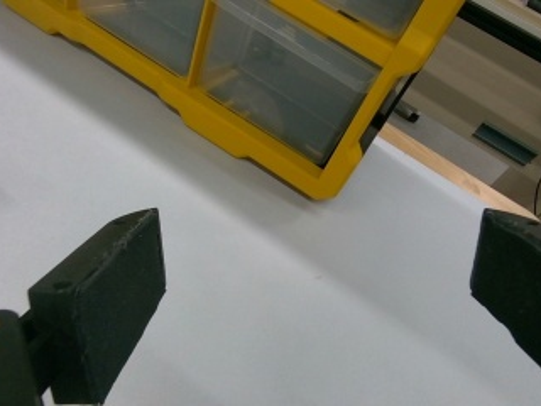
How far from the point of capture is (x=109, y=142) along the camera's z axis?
243 millimetres

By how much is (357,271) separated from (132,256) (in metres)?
0.183

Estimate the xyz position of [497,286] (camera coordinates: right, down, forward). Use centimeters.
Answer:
(5.4, 2.0, 8.4)

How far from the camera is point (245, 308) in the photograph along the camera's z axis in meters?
0.193

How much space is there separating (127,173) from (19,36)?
16.5 centimetres

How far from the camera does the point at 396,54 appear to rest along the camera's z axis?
0.191 metres

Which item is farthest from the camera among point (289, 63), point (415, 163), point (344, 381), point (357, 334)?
point (415, 163)

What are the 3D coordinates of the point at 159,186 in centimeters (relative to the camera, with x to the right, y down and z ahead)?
(-6.9, -1.0, 23.2)

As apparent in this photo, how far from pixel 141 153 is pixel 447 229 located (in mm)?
253

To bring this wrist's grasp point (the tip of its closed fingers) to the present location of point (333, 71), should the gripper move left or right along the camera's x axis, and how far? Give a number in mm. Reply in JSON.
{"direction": "right", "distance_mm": 24}

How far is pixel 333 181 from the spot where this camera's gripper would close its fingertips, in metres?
0.139

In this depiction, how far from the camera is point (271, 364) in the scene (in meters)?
0.176

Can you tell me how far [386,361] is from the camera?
0.199m

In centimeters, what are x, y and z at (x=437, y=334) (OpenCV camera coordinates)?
(10.4, 8.2, 22.5)

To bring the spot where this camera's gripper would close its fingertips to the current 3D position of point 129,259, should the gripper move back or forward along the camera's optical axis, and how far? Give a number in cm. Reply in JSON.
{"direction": "back", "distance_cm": 3.2}

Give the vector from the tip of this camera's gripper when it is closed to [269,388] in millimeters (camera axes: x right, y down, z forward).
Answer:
(-14, 79, 57)

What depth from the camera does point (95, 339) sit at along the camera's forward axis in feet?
0.220

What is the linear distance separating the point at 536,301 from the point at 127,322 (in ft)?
0.280

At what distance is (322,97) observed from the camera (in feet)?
0.783

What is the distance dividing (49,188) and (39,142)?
3.8 cm

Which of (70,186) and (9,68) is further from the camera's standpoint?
(9,68)

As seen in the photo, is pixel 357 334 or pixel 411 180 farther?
pixel 411 180

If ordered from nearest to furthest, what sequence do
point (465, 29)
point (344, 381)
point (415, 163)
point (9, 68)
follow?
point (344, 381), point (9, 68), point (415, 163), point (465, 29)

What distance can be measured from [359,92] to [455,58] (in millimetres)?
1186

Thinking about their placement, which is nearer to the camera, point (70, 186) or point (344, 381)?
point (344, 381)

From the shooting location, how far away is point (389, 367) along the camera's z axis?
19.7 cm

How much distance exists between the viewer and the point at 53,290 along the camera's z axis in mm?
62
